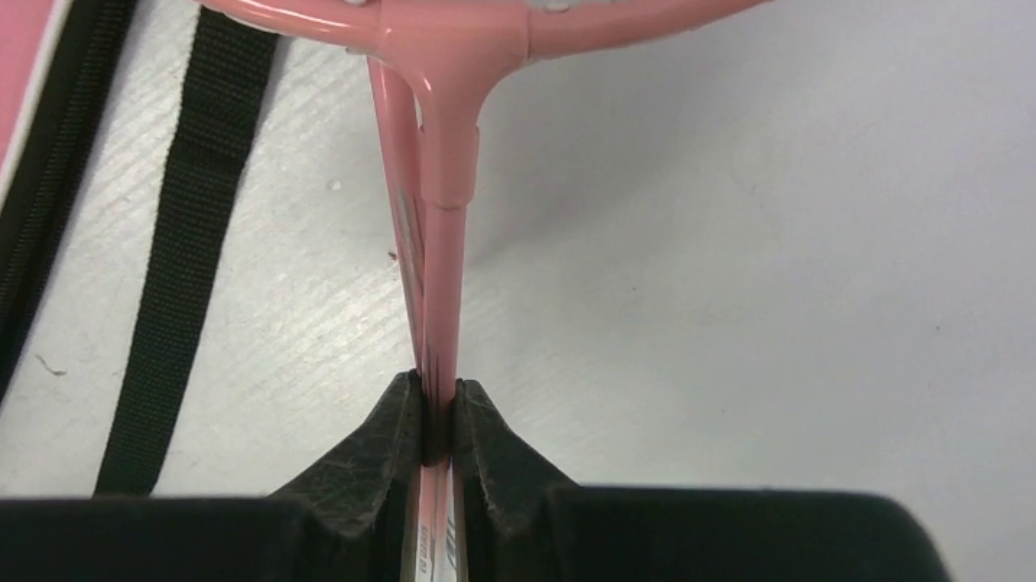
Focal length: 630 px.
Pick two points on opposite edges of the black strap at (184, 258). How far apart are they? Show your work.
Physical size ≈ 1.8 cm
Edge pixels: (151, 251), (217, 266)
Size in the image = √((217 - 151)² + (266 - 251)²) = 68 px
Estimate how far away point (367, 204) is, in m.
0.169
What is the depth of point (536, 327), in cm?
18.9
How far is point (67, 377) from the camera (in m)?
0.191
